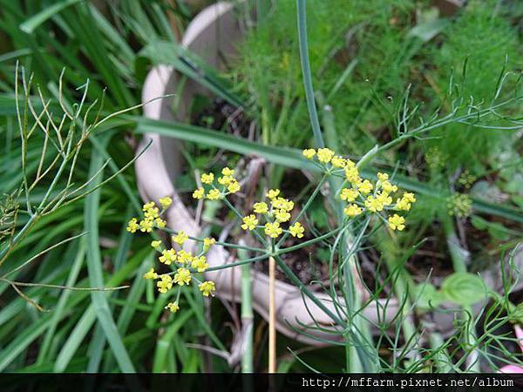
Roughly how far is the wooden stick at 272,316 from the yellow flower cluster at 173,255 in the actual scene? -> Just about 10.9 cm.
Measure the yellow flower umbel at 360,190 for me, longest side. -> It's about 3.4 cm long.
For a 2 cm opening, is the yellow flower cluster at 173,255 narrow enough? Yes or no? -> No.
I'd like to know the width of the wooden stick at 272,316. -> Around 0.3 cm across.
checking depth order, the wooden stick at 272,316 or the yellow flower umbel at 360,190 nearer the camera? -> The yellow flower umbel is closer to the camera.
